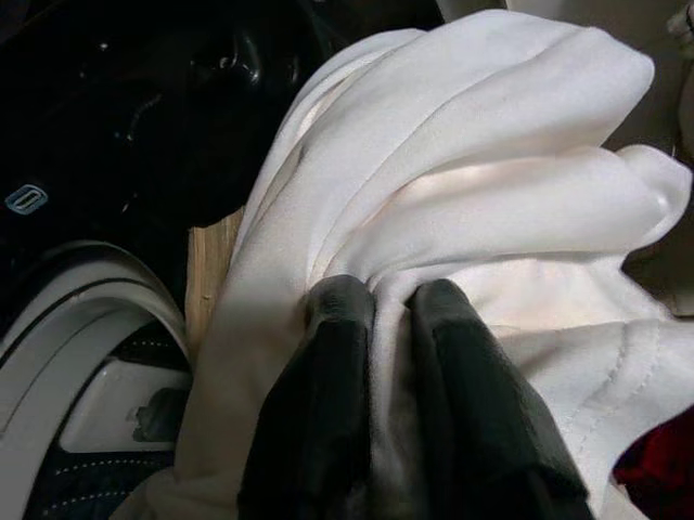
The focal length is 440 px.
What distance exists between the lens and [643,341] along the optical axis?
0.078m

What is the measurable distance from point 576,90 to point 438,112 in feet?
0.121

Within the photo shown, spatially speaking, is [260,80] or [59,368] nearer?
[260,80]

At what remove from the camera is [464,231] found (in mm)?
101

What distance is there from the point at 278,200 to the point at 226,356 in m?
0.043

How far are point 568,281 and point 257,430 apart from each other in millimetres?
89

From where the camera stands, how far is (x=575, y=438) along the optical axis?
0.256 ft

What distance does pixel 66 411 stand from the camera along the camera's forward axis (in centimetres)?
45.4

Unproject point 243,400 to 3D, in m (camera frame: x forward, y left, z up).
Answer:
(0.105, 0.026, -0.034)

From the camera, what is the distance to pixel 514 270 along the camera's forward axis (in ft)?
0.359

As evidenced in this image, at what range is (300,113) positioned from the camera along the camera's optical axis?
149 millimetres

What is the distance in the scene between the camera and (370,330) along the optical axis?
8.3 cm

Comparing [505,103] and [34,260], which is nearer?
[505,103]

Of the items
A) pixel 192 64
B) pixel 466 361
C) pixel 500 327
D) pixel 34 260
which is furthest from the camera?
pixel 34 260

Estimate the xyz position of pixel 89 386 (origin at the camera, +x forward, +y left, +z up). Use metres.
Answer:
(0.443, 0.264, -0.129)

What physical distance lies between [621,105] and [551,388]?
0.086 metres

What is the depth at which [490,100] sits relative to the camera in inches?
4.42

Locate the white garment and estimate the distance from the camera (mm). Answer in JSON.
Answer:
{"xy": [477, 184], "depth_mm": 111}
